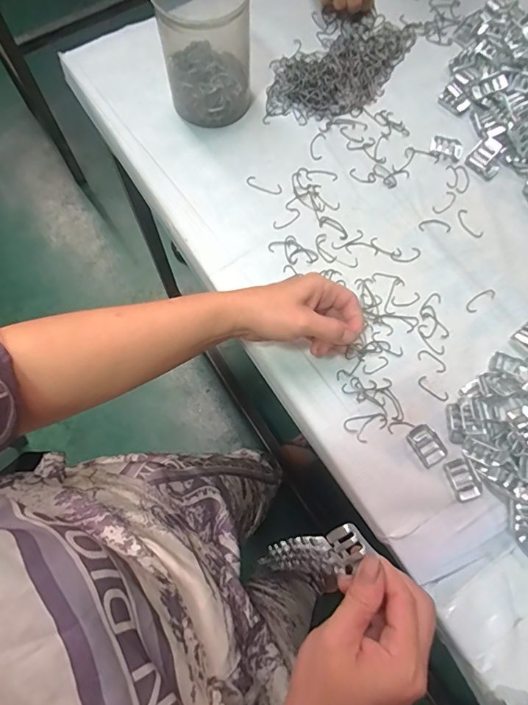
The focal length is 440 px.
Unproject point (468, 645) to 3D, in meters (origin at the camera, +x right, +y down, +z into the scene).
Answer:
(0.176, 0.251, 0.381)

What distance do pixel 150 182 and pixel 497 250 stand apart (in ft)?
1.368

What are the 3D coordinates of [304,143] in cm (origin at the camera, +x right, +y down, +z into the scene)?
(5.1, -25.9, 54.9)

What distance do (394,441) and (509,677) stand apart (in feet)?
0.691

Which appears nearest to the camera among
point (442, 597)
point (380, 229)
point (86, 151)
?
point (442, 597)

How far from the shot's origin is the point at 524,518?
39.7 centimetres

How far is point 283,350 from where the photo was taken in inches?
18.17

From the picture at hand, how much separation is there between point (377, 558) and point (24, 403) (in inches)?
10.83

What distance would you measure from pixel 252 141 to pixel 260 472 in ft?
1.554

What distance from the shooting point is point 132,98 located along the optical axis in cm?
56.6

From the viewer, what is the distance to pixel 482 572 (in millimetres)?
397

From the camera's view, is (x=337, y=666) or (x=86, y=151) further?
(x=86, y=151)

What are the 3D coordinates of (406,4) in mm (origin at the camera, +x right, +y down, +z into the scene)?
(202, -492, 627)

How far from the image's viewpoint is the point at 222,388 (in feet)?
4.163

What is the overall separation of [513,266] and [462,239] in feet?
0.208

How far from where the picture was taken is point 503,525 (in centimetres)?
41.1

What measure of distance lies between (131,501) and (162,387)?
0.850 meters

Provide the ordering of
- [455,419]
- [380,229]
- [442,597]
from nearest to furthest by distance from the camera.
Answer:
[442,597]
[455,419]
[380,229]

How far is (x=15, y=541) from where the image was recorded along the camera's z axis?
204mm

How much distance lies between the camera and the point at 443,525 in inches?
16.15

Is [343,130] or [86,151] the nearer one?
[343,130]

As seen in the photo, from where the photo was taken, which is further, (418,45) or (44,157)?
(44,157)

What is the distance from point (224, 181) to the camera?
529 mm
